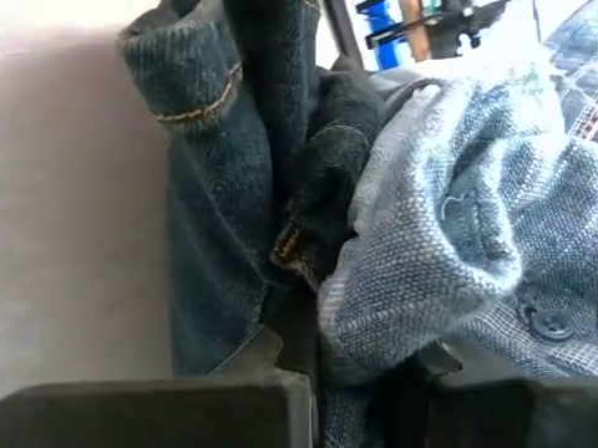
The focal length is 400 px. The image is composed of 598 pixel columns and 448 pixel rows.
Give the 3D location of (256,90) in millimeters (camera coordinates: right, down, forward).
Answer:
(-13, -41, 125)

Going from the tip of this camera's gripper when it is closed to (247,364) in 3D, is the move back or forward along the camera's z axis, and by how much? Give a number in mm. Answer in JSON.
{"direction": "back", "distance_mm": 46}

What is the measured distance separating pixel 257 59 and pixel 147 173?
145 millimetres

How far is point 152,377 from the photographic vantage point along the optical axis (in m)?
0.222

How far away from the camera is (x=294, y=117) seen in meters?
0.124

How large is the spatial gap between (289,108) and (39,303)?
0.140 m

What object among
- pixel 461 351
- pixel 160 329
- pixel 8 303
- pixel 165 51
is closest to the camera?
pixel 461 351

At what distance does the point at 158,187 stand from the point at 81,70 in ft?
0.244

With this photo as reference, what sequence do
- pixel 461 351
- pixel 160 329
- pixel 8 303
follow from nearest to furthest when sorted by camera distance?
pixel 461 351, pixel 8 303, pixel 160 329

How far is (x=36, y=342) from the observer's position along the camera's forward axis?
172 millimetres

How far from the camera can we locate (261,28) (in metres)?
0.122

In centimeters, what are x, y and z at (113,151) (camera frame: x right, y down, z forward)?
(-10.2, -4.0, 22.5)

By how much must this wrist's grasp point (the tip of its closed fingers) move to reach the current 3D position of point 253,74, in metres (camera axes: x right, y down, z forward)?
(-0.026, -0.067, 0.016)

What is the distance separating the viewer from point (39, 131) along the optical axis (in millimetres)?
189

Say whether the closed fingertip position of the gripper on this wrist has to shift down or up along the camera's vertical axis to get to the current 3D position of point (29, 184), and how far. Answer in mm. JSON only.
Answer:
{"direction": "up", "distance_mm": 38}

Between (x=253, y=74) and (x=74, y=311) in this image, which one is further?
(x=74, y=311)

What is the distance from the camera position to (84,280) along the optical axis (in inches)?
7.70

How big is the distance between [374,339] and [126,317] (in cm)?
17.7

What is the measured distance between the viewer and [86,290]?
0.196 m

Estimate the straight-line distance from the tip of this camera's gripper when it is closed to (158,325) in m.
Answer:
0.159

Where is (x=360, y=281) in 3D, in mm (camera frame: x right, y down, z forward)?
(12, 11, 79)

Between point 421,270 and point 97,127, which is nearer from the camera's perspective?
point 421,270

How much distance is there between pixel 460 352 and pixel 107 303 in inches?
7.40

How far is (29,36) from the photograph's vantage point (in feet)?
0.631

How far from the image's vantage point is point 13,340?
6.44 inches

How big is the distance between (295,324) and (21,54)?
0.195 m
